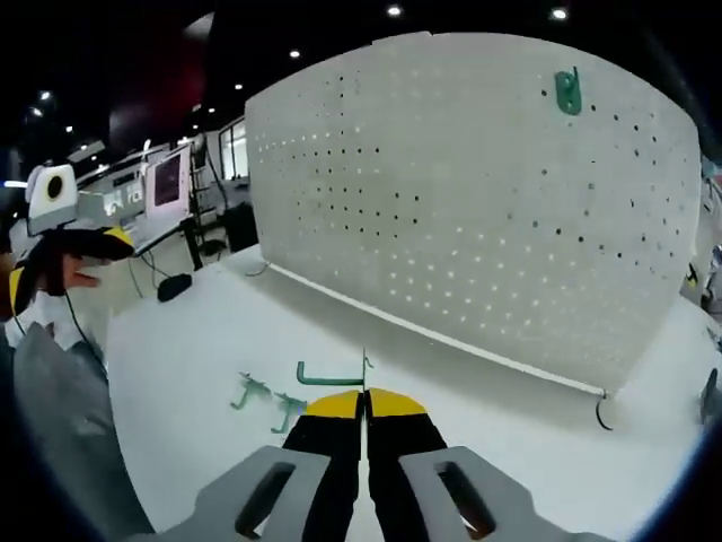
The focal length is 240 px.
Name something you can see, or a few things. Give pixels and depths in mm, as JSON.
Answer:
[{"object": "table", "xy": [192, 350], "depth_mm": 280}, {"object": "white pegboard mounting plate", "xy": [474, 203], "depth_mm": 210}, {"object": "dark mouse", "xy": [172, 288], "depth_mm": 402}]

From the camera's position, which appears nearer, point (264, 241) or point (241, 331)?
point (241, 331)

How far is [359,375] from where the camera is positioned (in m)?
0.261

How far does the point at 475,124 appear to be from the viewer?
0.562 ft

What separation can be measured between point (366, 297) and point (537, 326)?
0.798 feet

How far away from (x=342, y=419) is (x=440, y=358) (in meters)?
0.231

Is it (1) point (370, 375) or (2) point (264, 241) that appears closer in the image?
(1) point (370, 375)

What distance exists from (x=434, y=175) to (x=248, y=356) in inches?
12.41

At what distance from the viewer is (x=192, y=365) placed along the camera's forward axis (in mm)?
255

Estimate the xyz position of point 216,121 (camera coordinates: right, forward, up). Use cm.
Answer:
(-346.4, 383.3, 368.1)

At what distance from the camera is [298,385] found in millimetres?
247

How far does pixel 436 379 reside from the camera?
0.818 feet

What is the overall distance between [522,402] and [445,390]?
0.324 feet

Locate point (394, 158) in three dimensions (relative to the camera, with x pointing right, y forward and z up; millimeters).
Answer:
(33, 238, 133)

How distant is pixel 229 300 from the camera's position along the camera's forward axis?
39.4 cm

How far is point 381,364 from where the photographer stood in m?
0.276

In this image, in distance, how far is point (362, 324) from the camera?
340mm

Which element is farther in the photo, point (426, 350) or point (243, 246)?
point (243, 246)
